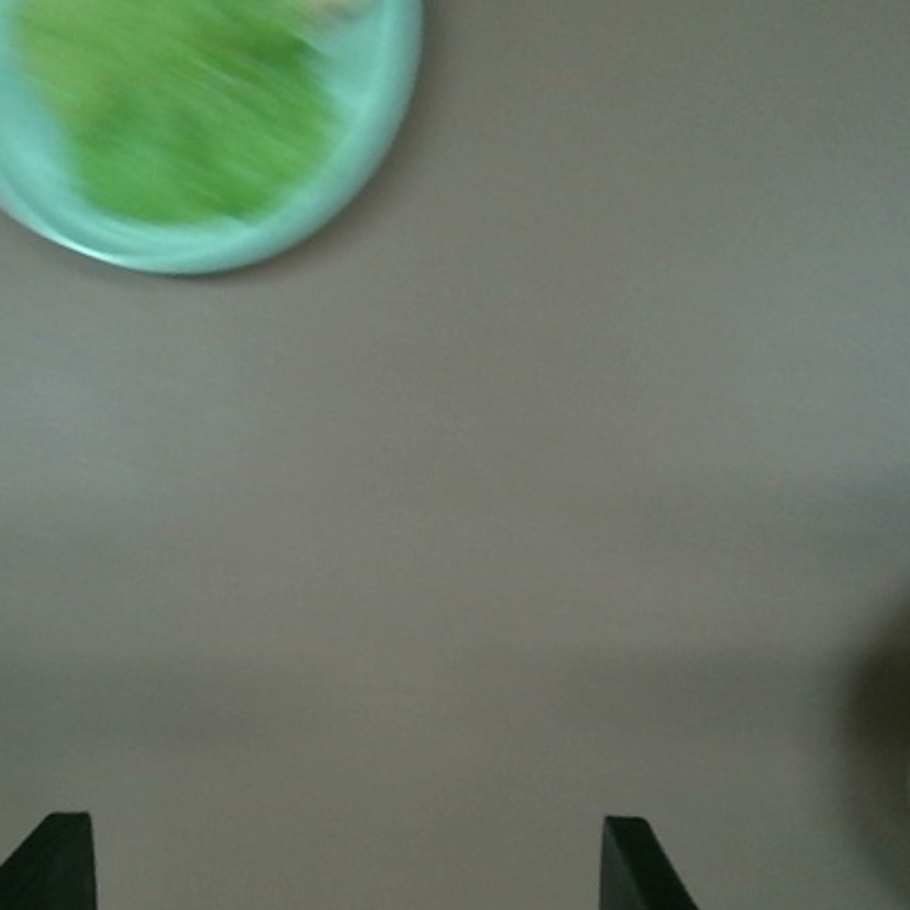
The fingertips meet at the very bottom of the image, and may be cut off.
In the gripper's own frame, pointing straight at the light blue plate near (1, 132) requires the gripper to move up.
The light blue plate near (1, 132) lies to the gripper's left.
